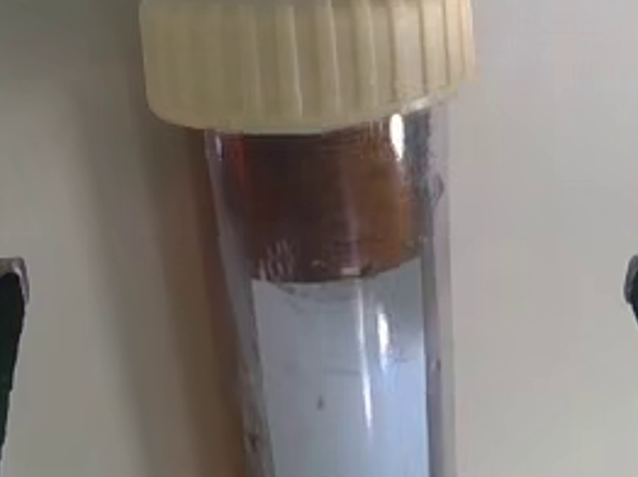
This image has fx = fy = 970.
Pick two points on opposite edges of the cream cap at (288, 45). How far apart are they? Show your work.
True span: about 3.6 cm
Opposite edges: (143, 57), (471, 30)
Apparent span = sqrt((471 - 143)^2 + (57 - 30)^2) = 329 px
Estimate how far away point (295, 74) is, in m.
0.097
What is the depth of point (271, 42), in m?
0.097
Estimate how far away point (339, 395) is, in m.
0.113
